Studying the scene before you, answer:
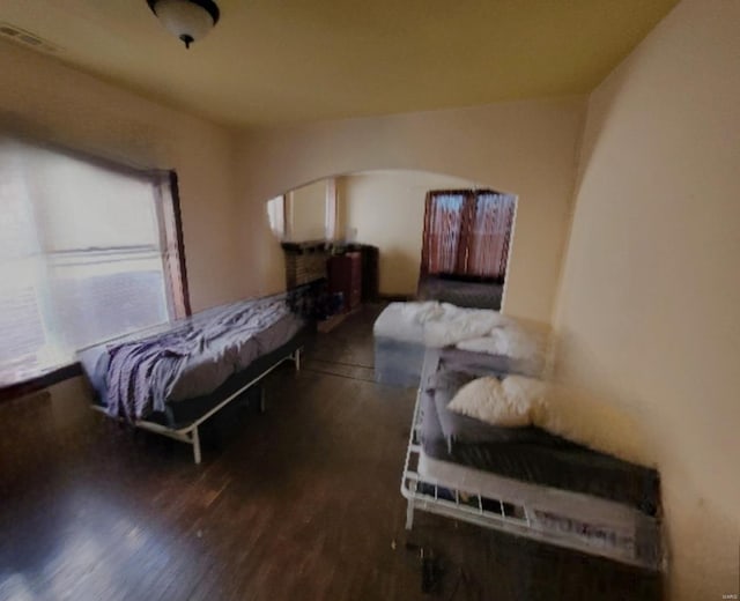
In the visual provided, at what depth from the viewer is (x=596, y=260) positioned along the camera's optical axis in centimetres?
176

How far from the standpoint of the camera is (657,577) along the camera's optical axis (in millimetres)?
1011

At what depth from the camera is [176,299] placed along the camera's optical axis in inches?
109

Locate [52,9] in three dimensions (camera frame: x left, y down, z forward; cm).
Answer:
(137, -126, 131)

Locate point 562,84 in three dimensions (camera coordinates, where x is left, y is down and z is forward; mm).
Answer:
(-1285, -1439, 2020)

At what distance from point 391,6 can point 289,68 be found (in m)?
0.80

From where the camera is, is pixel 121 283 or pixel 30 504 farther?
pixel 121 283

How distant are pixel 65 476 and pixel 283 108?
2.85m

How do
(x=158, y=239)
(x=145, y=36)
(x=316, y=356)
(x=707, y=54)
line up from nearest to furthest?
(x=707, y=54) < (x=145, y=36) < (x=158, y=239) < (x=316, y=356)

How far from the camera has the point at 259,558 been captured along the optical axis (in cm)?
132

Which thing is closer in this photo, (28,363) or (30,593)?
(30,593)

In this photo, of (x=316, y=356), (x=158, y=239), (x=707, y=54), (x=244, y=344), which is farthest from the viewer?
(x=316, y=356)

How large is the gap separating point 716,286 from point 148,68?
2.89 metres

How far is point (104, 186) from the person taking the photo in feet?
6.86

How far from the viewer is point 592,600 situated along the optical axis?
1.15 metres

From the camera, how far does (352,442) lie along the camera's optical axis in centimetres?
207

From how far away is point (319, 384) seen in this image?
2.82 m

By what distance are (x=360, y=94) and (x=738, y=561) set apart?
2.74 metres

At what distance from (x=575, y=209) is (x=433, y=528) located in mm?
2293

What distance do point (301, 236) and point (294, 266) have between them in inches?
39.2

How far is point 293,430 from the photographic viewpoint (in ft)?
7.08

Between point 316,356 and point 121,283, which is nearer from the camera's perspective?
point 121,283

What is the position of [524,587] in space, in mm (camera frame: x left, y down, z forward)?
(-628, 1168, 1230)
